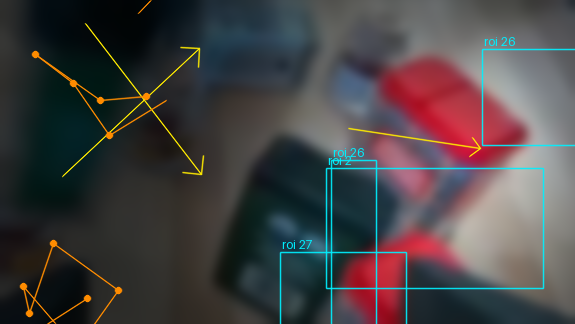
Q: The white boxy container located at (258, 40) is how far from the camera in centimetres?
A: 40.4 centimetres
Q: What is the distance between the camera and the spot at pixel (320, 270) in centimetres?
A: 28.7 centimetres
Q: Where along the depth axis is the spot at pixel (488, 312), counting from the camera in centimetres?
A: 8.7 centimetres
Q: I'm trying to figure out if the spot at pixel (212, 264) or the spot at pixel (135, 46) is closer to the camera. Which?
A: the spot at pixel (135, 46)
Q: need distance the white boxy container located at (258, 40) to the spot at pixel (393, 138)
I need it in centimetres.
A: 10.8 centimetres
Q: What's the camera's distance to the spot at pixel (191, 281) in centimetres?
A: 32.2 centimetres
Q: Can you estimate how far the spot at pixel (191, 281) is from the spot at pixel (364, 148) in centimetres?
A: 11.5 centimetres
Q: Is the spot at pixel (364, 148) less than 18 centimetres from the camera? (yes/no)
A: no
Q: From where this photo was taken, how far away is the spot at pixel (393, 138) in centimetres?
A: 34.6 centimetres
